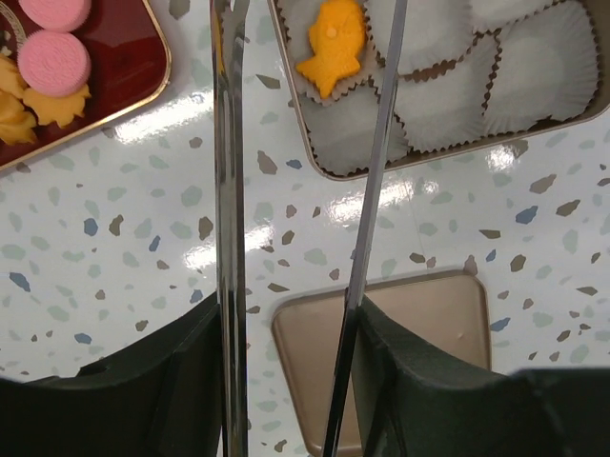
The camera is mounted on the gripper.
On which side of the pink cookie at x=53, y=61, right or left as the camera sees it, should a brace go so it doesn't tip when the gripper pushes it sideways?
left

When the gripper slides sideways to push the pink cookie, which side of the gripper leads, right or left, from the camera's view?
left

